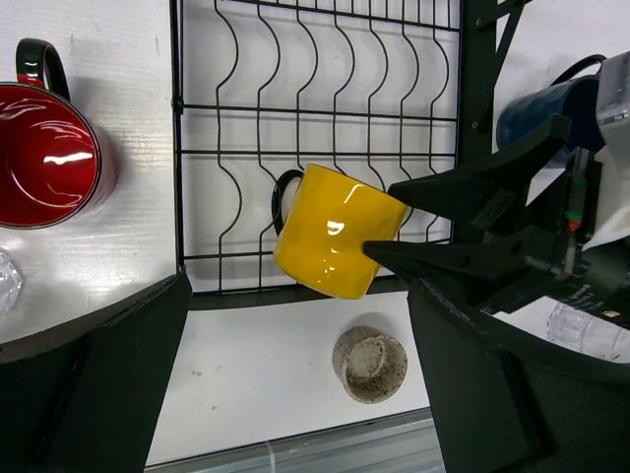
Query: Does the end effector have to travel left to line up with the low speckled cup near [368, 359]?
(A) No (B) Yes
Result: A
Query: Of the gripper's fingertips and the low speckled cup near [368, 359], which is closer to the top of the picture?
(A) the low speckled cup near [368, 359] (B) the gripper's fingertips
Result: B
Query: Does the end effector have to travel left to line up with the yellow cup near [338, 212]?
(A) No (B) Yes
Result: A
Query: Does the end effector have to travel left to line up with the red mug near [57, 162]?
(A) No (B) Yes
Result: B
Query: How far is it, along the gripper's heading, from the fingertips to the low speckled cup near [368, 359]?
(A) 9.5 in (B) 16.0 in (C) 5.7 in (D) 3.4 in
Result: D
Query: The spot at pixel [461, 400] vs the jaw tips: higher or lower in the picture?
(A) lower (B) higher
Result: A
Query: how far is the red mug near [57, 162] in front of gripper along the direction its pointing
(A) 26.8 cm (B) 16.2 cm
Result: B
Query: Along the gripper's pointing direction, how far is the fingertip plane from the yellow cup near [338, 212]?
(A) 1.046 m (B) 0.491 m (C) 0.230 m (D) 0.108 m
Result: D
